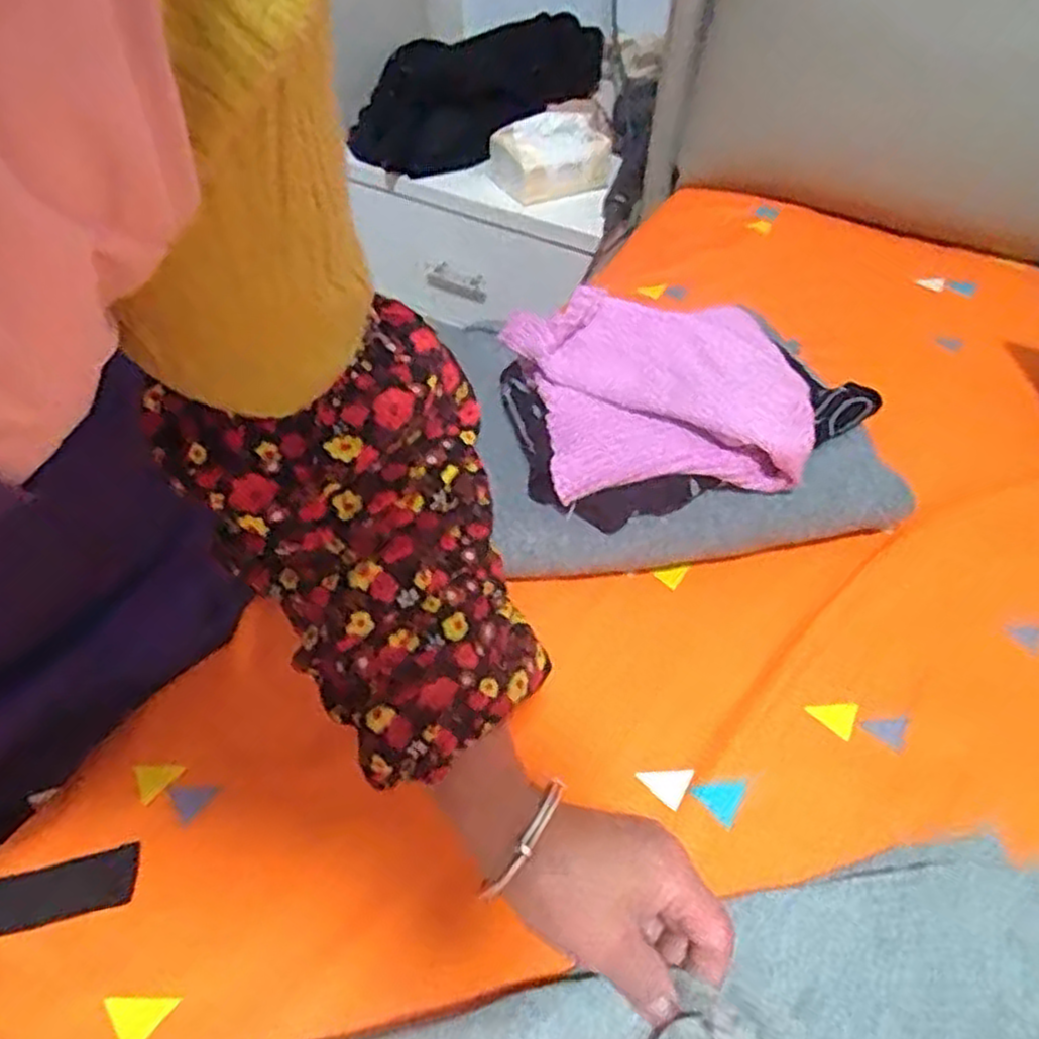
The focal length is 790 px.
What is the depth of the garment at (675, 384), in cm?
53.0
